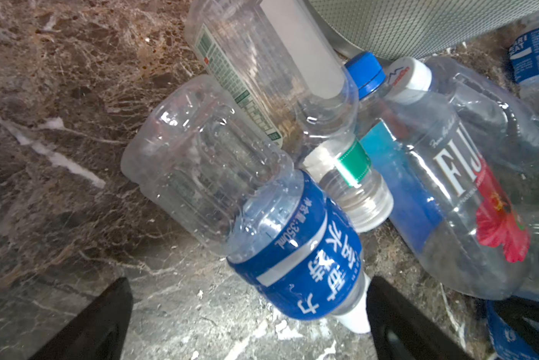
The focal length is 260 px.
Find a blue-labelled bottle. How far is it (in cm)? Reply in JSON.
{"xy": [204, 163], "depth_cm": 11.2}
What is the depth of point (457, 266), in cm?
17.7
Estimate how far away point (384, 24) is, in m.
0.185
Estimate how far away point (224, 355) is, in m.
0.158
